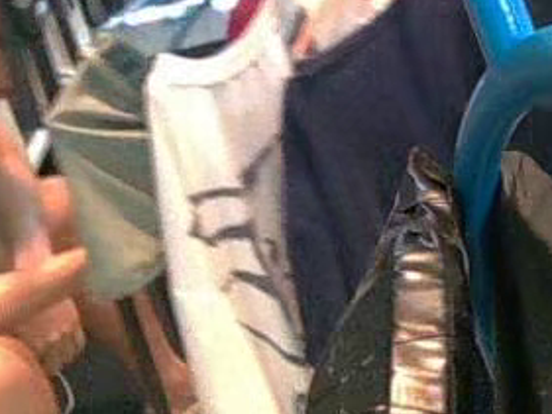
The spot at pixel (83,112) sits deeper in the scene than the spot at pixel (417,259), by 51.2 cm.
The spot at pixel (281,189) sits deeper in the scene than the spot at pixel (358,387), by 57.8 cm.
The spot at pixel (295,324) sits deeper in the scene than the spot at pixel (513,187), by 56.8 cm.
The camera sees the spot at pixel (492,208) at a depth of 8.8 cm.
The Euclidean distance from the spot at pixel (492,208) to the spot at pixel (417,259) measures 1.5 cm.
